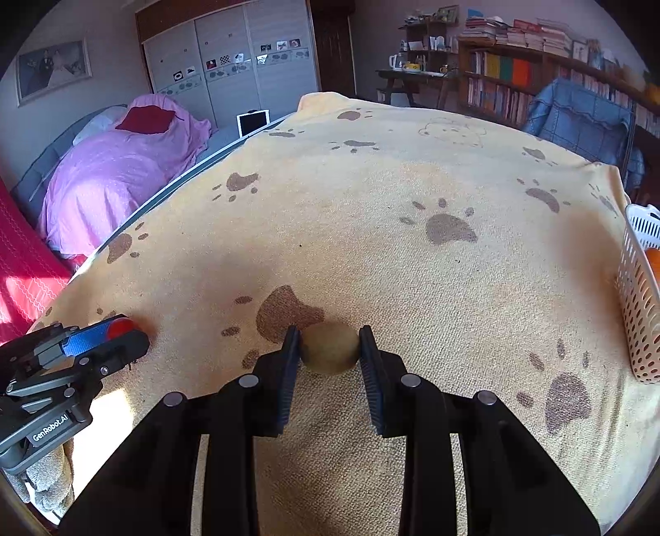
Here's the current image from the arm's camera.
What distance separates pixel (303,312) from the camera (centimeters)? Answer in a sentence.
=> I'd say 15.6 centimetres.
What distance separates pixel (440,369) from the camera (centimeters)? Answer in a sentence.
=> I'd say 12.0 centimetres.
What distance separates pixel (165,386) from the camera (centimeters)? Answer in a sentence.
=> I'd say 12.4 centimetres.
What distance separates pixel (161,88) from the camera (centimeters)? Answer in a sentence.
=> I'd say 235.8 centimetres.
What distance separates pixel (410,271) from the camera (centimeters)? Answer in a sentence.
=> I'd say 16.7 centimetres.
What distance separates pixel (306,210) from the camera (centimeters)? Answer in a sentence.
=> I'd say 22.5 centimetres.
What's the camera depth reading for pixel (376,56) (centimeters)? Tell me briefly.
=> Approximately 297.4 centimetres.
